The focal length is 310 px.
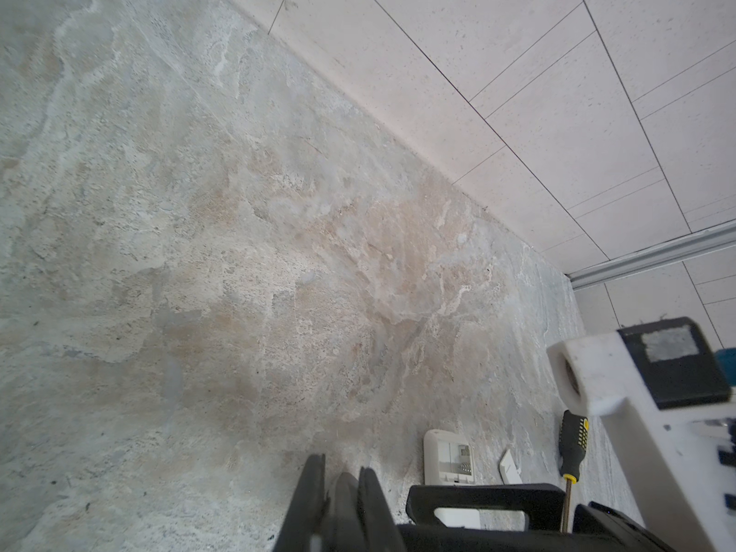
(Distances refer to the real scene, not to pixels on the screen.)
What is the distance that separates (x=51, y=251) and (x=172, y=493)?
124 mm

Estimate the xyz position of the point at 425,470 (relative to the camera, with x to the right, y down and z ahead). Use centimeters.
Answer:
(4.4, 14.6, 24.7)

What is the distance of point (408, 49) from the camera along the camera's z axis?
366 mm

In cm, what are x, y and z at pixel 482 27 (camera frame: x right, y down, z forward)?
(11.6, -24.2, 35.7)

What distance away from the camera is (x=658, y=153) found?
0.52 m

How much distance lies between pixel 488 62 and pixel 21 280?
45.5cm

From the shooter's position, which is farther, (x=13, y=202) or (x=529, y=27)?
(x=529, y=27)

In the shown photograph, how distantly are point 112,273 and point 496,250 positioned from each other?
0.50 metres

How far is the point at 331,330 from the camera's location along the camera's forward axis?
23.4 centimetres

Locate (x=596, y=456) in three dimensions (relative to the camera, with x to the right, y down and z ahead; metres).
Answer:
(0.358, 0.268, 0.526)

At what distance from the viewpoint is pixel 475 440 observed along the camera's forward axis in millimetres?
316

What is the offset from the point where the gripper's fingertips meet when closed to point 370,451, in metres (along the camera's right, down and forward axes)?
(0.014, 0.065, 0.131)

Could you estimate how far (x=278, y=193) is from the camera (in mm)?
243

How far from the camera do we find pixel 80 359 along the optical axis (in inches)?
4.92

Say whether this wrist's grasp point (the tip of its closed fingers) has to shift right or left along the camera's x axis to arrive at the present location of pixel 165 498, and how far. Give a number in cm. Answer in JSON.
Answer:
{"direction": "left", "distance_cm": 8.3}

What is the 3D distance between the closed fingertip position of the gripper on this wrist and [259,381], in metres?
0.11

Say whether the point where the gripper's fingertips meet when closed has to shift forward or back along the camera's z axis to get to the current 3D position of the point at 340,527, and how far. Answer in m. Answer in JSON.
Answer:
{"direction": "back", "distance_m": 0.027}

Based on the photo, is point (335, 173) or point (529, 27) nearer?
point (335, 173)

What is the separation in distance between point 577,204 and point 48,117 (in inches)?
27.62

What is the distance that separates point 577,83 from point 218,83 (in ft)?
1.35

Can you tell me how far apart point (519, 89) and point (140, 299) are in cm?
46.1

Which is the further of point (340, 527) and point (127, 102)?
point (127, 102)

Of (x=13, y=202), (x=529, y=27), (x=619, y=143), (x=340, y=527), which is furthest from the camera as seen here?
(x=619, y=143)

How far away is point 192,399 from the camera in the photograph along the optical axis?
152 millimetres

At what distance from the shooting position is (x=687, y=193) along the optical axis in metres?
0.59

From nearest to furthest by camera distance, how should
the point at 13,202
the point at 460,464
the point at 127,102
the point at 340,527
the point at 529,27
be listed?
1. the point at 340,527
2. the point at 13,202
3. the point at 127,102
4. the point at 460,464
5. the point at 529,27

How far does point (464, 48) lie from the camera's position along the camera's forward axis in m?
0.37
